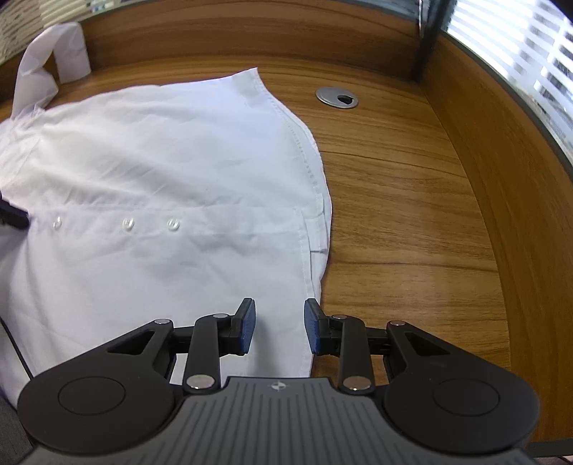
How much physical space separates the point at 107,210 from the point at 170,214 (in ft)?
0.211

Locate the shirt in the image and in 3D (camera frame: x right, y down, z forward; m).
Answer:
[143, 161], at (-0.136, -0.079, 0.232)

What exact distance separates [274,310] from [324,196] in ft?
0.346

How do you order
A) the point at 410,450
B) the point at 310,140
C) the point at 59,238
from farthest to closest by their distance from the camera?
the point at 310,140 → the point at 59,238 → the point at 410,450

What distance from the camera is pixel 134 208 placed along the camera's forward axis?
204 millimetres

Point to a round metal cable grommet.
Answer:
[336,97]

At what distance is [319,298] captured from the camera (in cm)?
17.8

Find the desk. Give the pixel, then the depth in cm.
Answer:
(411, 233), 21.8 cm

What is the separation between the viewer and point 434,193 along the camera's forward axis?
24.6cm

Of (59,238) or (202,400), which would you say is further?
(59,238)

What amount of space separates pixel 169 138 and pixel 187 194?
0.275 feet

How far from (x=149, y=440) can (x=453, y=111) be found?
433 mm

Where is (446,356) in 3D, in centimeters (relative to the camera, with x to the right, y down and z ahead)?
(4.8, 3.3, 6.0)

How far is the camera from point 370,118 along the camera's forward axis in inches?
11.84

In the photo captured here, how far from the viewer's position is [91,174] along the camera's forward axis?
22.2cm

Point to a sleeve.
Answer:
(71, 52)

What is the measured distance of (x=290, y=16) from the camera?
12.61 inches

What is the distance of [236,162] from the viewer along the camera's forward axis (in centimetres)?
23.7

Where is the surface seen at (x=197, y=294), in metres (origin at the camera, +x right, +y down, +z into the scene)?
(-0.055, 0.036, 0.171)

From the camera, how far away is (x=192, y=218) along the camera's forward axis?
203mm

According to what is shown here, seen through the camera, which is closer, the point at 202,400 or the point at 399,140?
the point at 202,400
